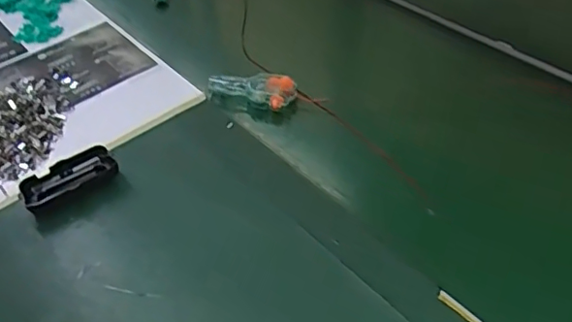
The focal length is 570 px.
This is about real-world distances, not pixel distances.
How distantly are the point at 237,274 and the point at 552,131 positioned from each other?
1.890ft

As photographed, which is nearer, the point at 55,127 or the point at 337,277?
the point at 337,277

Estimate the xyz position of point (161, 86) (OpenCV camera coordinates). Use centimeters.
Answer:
(-18.6, -11.1, 85.2)

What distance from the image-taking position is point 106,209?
66.2 cm

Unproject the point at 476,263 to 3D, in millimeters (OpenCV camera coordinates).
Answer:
(299, 160, 893)

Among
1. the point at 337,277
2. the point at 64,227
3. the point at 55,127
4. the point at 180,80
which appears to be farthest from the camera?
the point at 180,80

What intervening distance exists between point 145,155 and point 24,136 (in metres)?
0.186

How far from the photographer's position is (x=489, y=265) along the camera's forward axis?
0.885 metres

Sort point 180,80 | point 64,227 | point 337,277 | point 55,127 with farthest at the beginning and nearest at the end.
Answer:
point 180,80 > point 55,127 > point 64,227 > point 337,277

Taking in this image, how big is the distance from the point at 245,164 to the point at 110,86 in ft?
0.876

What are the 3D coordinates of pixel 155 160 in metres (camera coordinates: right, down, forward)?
(-0.164, -0.001, 0.715)

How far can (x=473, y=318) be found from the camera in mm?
526

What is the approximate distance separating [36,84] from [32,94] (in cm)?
2.7

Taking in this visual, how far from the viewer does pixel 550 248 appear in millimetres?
869

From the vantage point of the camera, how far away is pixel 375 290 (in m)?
0.550

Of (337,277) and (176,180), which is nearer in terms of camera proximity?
(337,277)

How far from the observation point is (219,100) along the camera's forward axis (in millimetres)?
822

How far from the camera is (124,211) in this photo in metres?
0.659

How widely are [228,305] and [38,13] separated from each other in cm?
74.1

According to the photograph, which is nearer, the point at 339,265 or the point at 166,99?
the point at 339,265

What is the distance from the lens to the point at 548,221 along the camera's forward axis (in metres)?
0.881

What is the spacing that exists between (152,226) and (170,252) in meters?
0.044

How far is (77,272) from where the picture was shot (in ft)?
1.966
